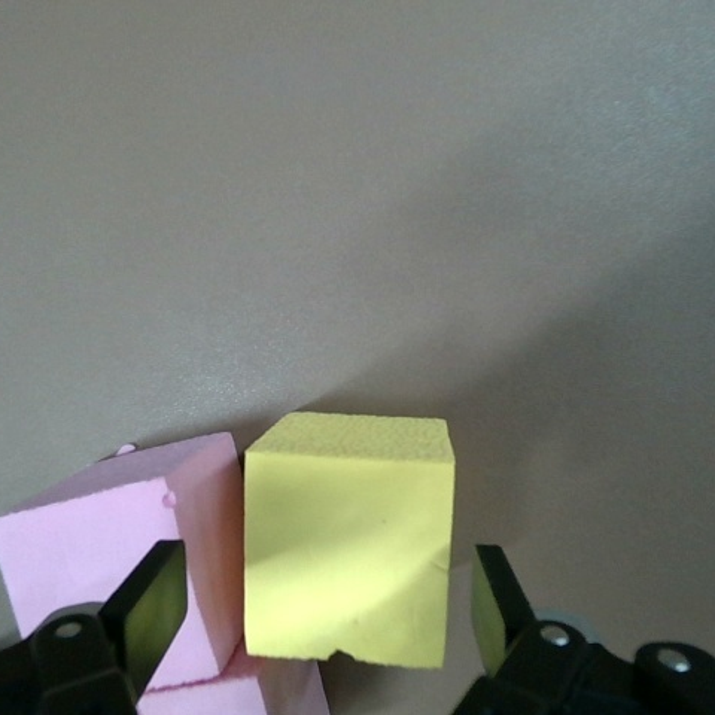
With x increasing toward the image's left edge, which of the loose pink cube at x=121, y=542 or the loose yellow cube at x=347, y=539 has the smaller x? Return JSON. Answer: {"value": "the loose yellow cube"}
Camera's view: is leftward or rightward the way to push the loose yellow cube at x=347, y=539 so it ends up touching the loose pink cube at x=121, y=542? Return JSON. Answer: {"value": "leftward"}
